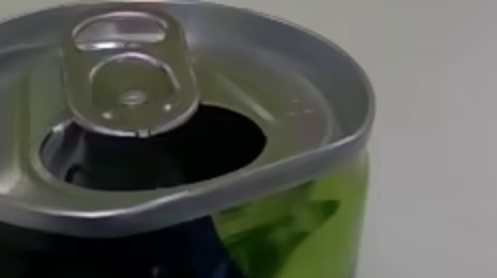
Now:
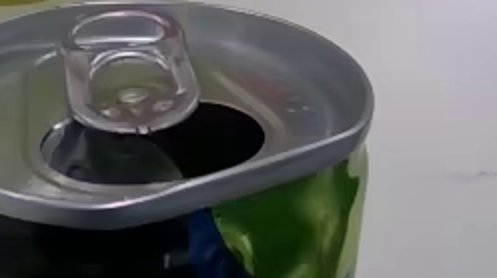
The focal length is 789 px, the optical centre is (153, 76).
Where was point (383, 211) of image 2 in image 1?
out of view
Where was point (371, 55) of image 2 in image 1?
out of view
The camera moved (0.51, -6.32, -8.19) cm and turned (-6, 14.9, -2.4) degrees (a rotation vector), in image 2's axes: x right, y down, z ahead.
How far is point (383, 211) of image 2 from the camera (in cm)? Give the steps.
Match in image 1: out of view, so can't triangulate
Estimated depth ≈ 32.8 cm
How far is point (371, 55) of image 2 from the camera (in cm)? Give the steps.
Match in image 1: out of view, so can't triangulate
Estimated depth ≈ 37.8 cm
